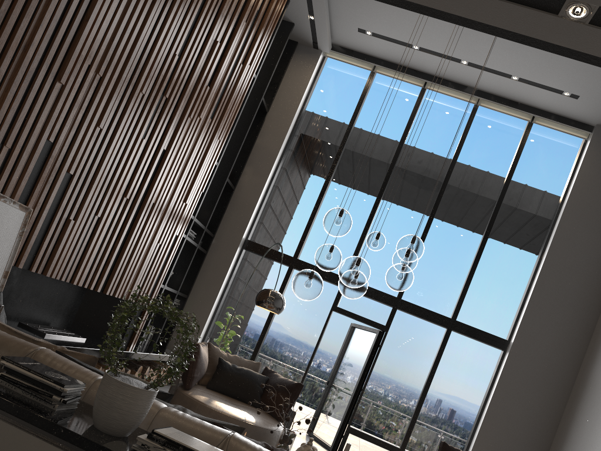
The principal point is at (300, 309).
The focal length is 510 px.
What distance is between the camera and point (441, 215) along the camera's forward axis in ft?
26.0

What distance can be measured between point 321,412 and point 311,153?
13.7 feet

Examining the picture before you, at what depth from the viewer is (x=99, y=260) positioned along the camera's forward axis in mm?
4982

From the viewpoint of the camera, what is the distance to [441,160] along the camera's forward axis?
8.03 meters

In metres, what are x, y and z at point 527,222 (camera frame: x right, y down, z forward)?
(3.42, -1.30, 7.76)

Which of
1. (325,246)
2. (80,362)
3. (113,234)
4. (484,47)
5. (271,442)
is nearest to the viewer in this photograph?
(80,362)

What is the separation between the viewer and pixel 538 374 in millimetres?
7225

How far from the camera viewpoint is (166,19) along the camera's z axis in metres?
4.51

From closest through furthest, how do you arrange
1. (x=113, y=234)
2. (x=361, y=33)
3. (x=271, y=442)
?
(x=113, y=234)
(x=271, y=442)
(x=361, y=33)

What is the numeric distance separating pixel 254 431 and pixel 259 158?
4.62 m

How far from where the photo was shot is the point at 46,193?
3922mm

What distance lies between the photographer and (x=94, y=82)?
3.96 metres

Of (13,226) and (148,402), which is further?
(13,226)

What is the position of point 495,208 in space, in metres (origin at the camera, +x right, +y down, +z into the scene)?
(2.93, -1.52, 7.74)

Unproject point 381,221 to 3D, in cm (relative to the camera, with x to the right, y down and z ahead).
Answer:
(127, -137, 802)

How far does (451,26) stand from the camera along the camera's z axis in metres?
6.82

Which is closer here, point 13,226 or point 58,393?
point 58,393

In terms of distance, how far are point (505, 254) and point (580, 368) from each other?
6.34 feet

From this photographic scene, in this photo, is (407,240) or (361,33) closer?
(407,240)

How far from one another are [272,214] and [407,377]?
3.32 metres

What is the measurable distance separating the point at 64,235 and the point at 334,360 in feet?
70.3

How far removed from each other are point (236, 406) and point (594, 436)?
4192 millimetres

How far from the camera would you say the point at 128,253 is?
542 cm
